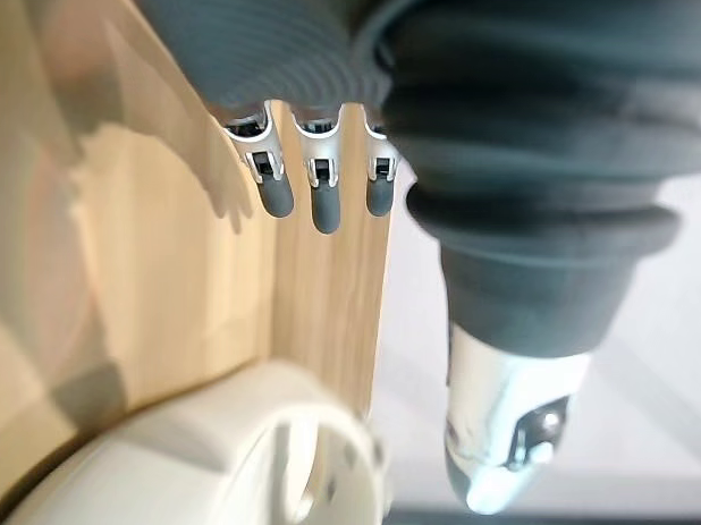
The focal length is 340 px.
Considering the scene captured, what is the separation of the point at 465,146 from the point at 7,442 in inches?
4.47

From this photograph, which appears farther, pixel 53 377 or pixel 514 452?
pixel 53 377

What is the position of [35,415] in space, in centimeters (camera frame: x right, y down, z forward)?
(-7.7, 3.7, 8.3)

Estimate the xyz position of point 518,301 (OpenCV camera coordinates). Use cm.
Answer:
(2.2, 0.5, 4.4)

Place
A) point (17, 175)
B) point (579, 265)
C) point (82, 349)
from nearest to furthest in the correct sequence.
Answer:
1. point (579, 265)
2. point (17, 175)
3. point (82, 349)

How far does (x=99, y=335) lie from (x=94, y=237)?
3.0 cm

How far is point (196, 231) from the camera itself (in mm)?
123

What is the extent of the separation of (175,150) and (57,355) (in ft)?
0.22

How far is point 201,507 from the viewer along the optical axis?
112 millimetres

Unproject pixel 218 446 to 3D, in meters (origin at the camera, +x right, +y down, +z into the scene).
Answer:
(-0.044, 0.061, 0.112)

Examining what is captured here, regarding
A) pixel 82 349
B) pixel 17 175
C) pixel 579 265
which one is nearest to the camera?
pixel 579 265

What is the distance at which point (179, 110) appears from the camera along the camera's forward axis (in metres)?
0.11

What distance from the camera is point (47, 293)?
0.08 meters

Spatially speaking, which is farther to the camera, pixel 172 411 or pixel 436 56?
pixel 172 411

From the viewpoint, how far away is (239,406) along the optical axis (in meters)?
0.14

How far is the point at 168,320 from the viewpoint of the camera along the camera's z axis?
0.383 feet

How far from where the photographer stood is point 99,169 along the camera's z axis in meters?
0.07

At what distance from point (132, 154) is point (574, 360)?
0.11 m

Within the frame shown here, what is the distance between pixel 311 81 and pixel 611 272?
0.06 meters

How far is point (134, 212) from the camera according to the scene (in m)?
0.10

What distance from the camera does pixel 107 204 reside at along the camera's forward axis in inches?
3.15

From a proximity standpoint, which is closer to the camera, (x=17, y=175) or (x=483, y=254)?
(x=483, y=254)

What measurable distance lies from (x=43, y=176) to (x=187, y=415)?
82 millimetres
